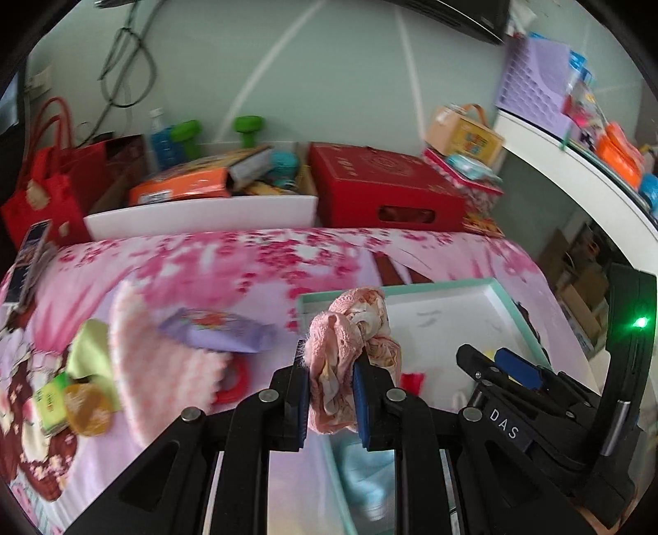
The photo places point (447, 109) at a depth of 503 mm.
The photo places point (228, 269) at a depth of 292 mm.
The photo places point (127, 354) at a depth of 150 mm.
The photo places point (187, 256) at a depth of 294 mm.
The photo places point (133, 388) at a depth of 141 mm.
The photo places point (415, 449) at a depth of 52 mm.
